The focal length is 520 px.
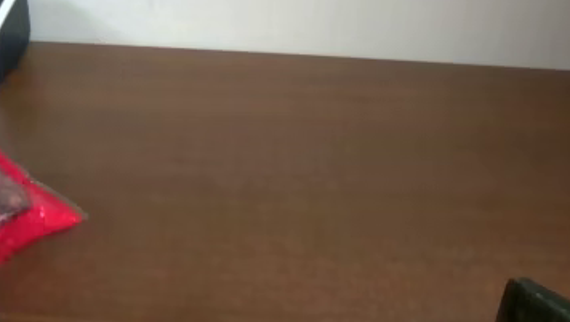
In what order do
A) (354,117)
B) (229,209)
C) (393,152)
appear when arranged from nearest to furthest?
(229,209), (393,152), (354,117)

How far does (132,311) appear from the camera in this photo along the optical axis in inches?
11.74

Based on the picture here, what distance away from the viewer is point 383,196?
0.415 m

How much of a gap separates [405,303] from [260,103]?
10.13 inches

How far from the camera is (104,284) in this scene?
311 mm

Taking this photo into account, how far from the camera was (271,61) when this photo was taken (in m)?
0.605

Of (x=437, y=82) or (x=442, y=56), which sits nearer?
(x=437, y=82)

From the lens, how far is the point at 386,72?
2.004 ft

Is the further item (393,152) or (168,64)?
(168,64)

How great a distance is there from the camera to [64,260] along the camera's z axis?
32.2 cm

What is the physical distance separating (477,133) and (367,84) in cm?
12.9

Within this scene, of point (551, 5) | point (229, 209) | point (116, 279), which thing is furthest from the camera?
point (551, 5)

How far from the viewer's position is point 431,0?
608 millimetres

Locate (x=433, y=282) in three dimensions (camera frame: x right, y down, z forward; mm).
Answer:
(93, 76, 346)

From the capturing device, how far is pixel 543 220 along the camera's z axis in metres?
0.414

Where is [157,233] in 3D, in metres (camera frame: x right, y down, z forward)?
(-0.086, 0.048, 0.352)

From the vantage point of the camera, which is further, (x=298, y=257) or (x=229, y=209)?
(x=229, y=209)

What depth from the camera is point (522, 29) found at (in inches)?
25.15

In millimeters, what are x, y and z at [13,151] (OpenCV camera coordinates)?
(-221, -7, 407)

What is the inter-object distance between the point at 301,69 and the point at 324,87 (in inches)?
1.80

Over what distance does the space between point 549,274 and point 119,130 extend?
34.7 centimetres

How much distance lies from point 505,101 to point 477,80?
1.98 inches

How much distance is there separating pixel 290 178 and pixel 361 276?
107mm
